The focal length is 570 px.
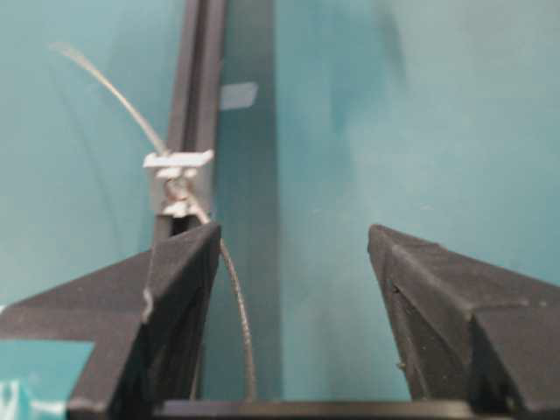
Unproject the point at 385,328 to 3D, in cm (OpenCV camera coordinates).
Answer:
(4.2, 4.3, 22.1)

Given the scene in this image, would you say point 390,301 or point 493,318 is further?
point 390,301

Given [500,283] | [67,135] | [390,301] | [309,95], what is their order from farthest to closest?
[309,95], [67,135], [390,301], [500,283]

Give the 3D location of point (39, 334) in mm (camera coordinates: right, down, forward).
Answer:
(-31, 15, 74)

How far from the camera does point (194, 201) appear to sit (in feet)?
0.642

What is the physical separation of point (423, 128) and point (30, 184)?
188 millimetres

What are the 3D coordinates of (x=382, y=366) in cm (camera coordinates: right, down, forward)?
(4.0, 5.5, 21.3)

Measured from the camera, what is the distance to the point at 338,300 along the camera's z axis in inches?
8.94

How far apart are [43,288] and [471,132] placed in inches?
8.30

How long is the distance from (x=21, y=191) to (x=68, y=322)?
194 mm

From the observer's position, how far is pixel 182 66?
9.72 inches

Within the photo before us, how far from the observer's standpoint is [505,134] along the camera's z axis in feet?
0.935

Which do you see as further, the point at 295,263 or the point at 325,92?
the point at 325,92

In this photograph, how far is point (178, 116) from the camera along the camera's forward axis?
22.9cm

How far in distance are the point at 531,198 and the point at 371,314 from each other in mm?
100

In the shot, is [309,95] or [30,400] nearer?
[30,400]

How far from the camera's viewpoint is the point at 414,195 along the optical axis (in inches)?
10.23

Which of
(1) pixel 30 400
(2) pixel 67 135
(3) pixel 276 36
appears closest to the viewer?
(1) pixel 30 400

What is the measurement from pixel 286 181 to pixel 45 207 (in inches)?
4.18

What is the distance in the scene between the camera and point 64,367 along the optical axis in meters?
0.067

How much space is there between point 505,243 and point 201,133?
0.138 meters

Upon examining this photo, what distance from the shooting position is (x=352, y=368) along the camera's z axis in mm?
211

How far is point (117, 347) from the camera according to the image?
71 millimetres
